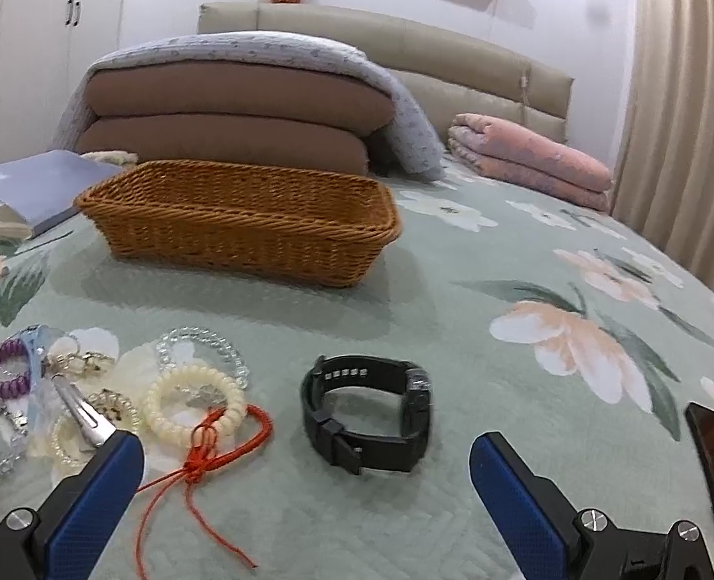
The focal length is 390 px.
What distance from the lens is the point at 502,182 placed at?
1307 mm

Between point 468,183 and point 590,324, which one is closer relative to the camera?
point 590,324

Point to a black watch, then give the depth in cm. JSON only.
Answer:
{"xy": [371, 412], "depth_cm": 21.8}

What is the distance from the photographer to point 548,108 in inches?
69.90

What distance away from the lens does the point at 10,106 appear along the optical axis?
928mm

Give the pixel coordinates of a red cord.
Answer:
[204,466]

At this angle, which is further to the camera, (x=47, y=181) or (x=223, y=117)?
(x=223, y=117)

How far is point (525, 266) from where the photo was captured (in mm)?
501

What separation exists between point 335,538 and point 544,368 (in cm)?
22.1

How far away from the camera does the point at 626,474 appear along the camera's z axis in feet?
0.648

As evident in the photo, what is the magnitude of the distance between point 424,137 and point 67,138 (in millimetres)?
792

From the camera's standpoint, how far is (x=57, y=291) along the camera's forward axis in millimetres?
259

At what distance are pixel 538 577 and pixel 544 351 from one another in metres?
0.280

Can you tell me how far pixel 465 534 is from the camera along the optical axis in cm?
15.4

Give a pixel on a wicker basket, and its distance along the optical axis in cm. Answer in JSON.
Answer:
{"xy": [243, 227], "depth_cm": 28.3}

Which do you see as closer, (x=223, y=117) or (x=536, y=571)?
(x=536, y=571)

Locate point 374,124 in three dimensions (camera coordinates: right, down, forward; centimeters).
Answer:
(4.3, -34.9, 78.2)

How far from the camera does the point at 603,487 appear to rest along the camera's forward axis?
7.36 inches

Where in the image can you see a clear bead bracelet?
(202, 337)

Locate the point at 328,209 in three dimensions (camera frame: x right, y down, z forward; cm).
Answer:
(-3.2, -9.4, 45.4)

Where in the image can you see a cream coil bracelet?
(195,402)

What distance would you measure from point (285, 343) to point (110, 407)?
0.400 ft
